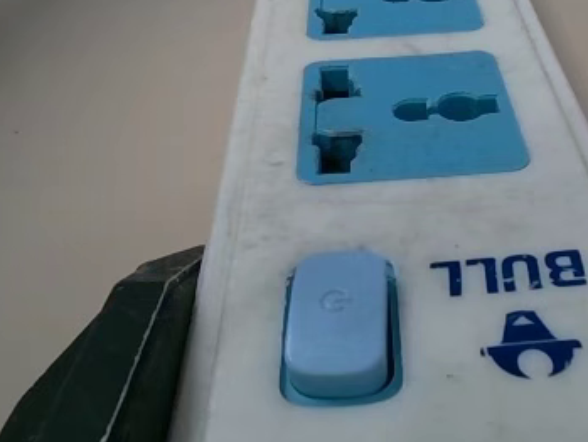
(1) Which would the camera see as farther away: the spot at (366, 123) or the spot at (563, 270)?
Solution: spot at (366, 123)
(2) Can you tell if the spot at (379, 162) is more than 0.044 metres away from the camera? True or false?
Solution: True
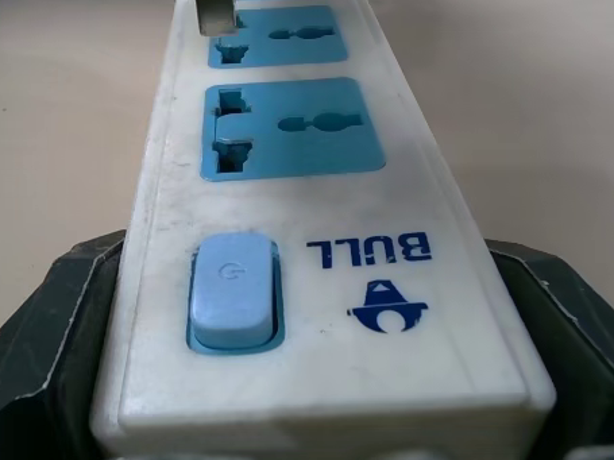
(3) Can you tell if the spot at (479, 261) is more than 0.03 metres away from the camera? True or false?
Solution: True
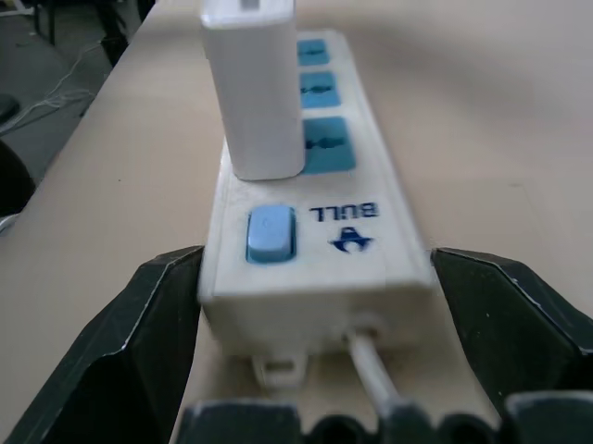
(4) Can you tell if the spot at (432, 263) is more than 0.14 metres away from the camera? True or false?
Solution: False
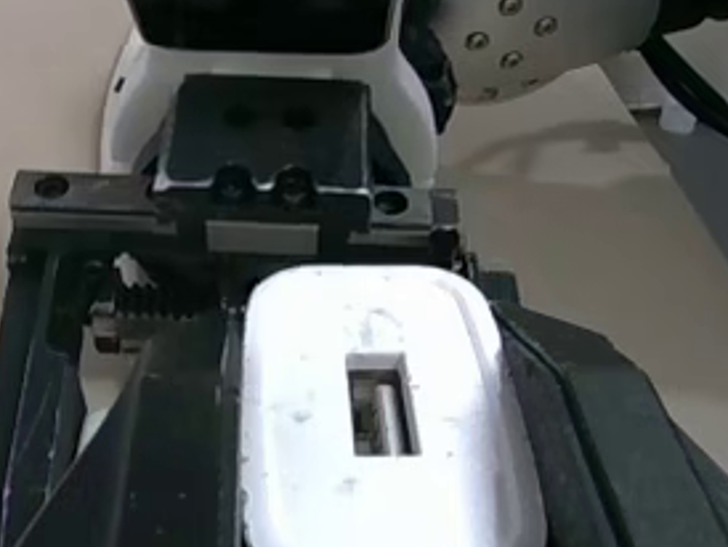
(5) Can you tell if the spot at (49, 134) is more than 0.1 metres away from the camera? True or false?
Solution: True
